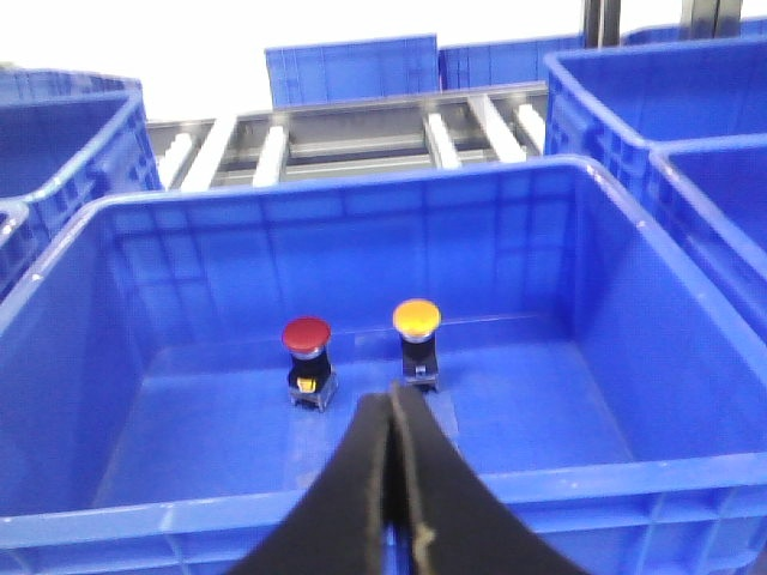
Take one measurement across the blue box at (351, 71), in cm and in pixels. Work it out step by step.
Physical size ≈ 40.0 cm
Edge pixels: (269, 78), (436, 64)
Size in pixels = √((436 - 269)² + (78 - 64)²) = 168 px
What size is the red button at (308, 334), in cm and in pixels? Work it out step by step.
Physical size ≈ 3.7 cm
Edge pixels: (283, 334), (330, 334)
Size in pixels = 330 - 283 = 47 px
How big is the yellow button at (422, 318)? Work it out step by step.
Physical size ≈ 3.7 cm
Edge pixels: (393, 318), (440, 318)
Size in pixels = 440 - 393 = 47 px
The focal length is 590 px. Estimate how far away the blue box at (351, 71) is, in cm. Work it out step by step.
Distance = focal length × physical size / size in pixels = 590 × 40.0 / 168 = 140.5 cm
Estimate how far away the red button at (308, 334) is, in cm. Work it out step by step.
Distance = focal length × physical size / size in pixels = 590 × 3.7 / 47 = 46.4 cm
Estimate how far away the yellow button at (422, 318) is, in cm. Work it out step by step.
Distance = focal length × physical size / size in pixels = 590 × 3.7 / 47 = 46.4 cm
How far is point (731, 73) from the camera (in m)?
0.775
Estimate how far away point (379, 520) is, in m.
0.073
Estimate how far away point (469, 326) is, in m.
0.569
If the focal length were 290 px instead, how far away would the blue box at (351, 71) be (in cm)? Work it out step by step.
Distance = focal length × physical size / size in pixels = 290 × 40.0 / 168 = 69.0 cm
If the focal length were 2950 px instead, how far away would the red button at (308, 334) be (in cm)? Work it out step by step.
Distance = focal length × physical size / size in pixels = 2950 × 3.7 / 47 = 232.2 cm
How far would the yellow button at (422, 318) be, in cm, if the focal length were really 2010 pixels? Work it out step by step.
Distance = focal length × physical size / size in pixels = 2010 × 3.7 / 47 = 158.2 cm
